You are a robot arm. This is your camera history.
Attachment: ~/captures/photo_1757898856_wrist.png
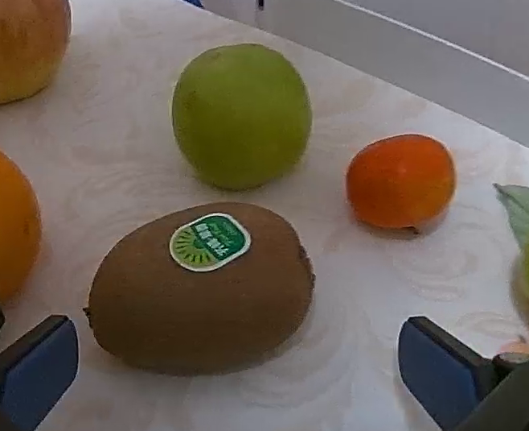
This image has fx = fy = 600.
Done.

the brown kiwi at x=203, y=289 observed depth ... 15.5 centimetres.
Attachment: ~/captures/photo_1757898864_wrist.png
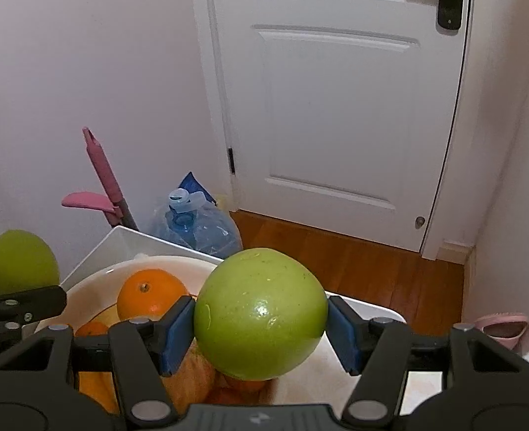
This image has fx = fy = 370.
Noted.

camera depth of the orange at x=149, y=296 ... 25.9 centimetres.
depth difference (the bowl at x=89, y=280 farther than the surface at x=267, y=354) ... 17.3 centimetres.
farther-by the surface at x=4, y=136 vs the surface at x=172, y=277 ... 31.9 centimetres.
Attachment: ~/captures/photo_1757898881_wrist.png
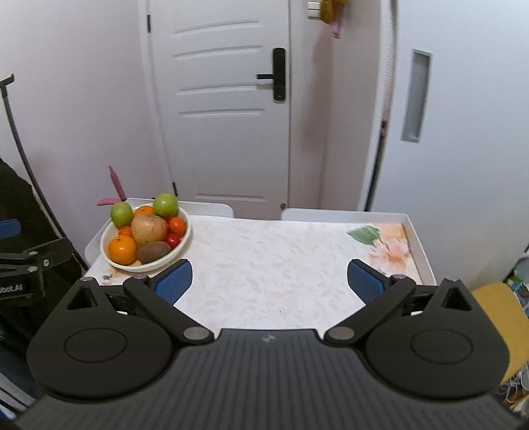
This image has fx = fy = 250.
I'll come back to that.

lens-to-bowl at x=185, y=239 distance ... 44.0 centimetres.
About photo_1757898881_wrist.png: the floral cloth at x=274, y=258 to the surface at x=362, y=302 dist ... 17.7 centimetres.
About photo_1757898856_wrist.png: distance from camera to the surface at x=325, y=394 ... 17.1 centimetres.
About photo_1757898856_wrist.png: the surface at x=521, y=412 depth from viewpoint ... 7.7 centimetres.
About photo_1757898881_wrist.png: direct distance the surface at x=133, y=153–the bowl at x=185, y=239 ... 102.0 centimetres.
